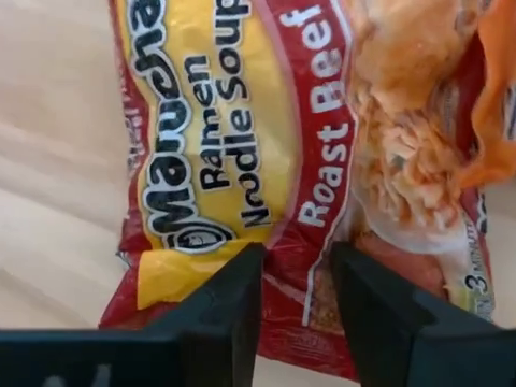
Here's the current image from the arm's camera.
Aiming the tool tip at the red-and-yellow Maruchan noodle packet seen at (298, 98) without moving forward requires 0.1 in to the left and 1.9 in up.
